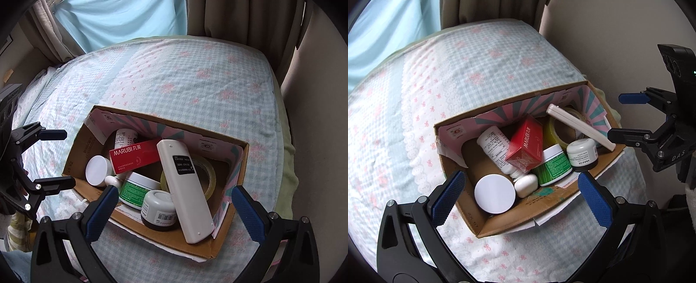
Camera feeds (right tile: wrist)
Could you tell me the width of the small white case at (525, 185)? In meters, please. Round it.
0.04
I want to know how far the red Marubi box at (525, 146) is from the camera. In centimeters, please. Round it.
19
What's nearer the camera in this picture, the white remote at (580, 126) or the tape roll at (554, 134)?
white remote
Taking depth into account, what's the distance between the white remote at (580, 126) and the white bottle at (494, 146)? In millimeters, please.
154
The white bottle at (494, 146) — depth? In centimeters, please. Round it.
22
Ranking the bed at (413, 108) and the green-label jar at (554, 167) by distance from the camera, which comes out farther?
bed
